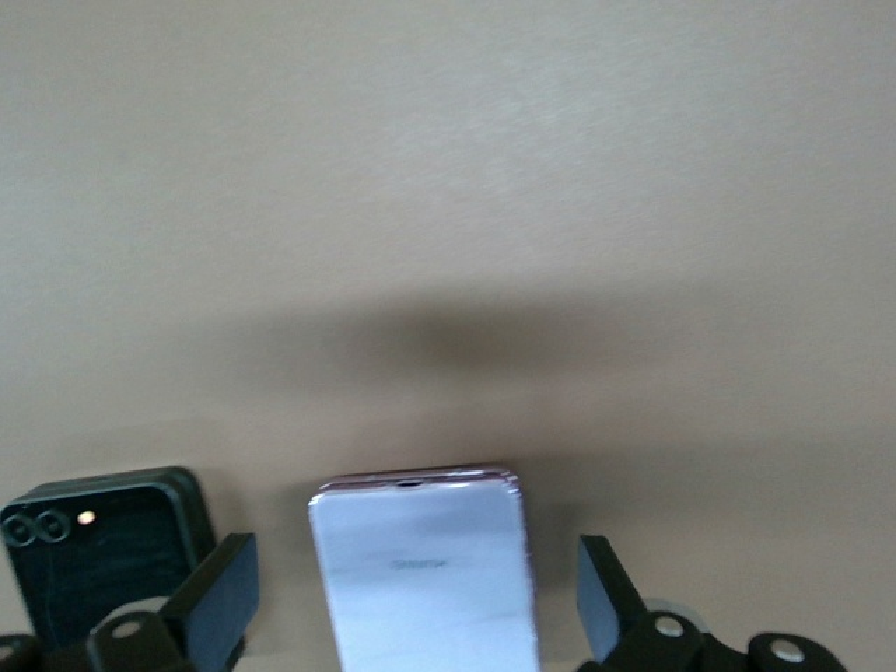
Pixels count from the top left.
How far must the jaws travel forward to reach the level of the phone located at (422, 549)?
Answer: Something like 0.024 metres.
